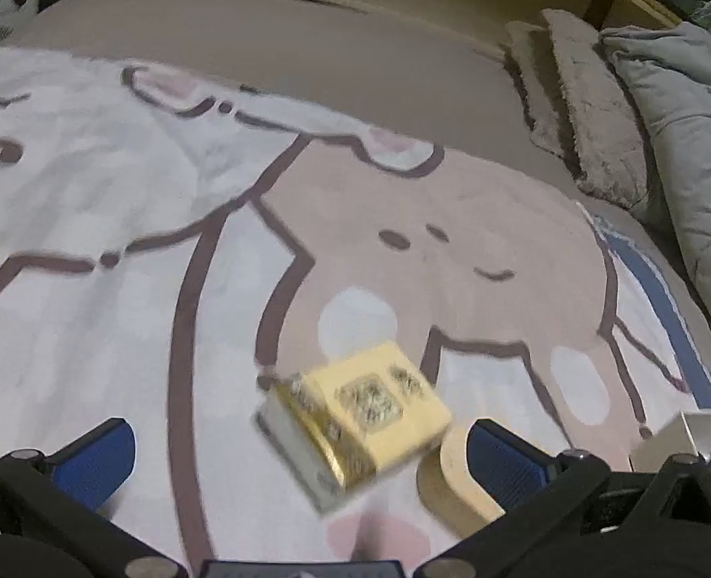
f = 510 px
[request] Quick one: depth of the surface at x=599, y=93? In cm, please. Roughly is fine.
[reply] 67 cm
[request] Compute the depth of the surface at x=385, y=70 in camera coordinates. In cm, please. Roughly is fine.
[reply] 66 cm
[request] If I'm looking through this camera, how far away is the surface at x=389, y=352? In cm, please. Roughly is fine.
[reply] 24 cm
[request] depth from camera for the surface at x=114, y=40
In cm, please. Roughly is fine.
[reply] 47 cm
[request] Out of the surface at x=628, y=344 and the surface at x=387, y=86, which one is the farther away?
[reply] the surface at x=387, y=86
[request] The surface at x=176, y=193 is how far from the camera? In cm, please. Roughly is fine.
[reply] 31 cm
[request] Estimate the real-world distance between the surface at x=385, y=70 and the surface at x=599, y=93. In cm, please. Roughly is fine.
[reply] 33 cm
